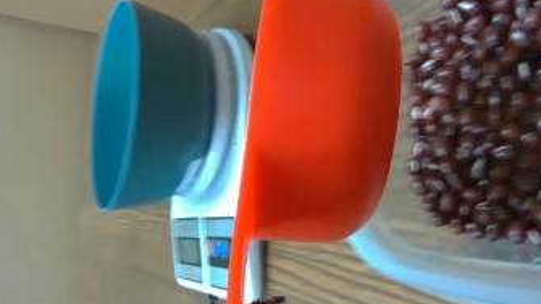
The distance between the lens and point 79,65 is 113.1 centimeters.
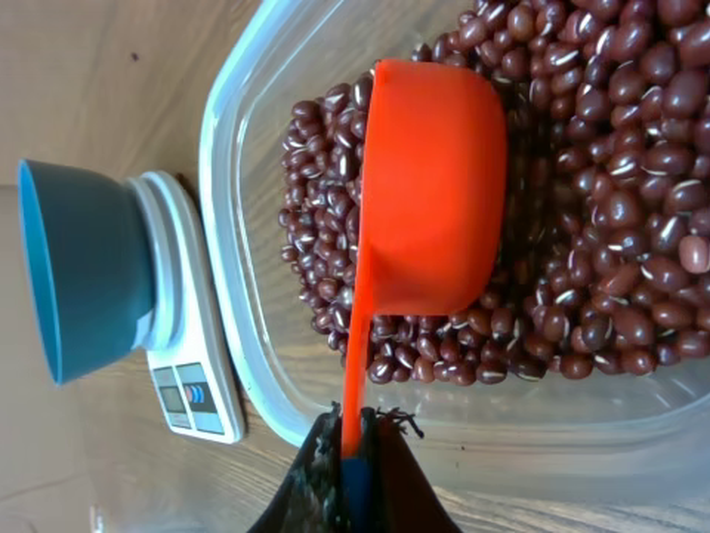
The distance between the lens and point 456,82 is 10.2 centimeters.
